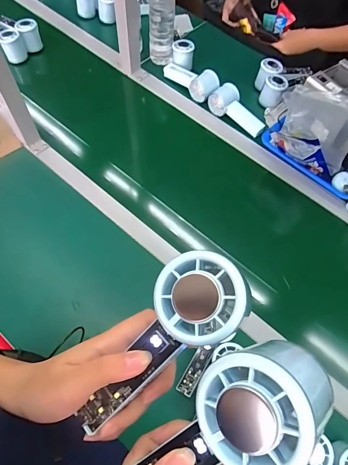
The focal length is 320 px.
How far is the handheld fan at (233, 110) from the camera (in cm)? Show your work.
Opposite edges: (218, 87), (256, 137)
Real size ~ 15.2 cm
Size in pixels = sqrt((256 - 218)**2 + (137 - 87)**2) = 63 px
Distance = focal length * real size / size in pixels = 320 * 15.2 / 63 = 77.2 cm
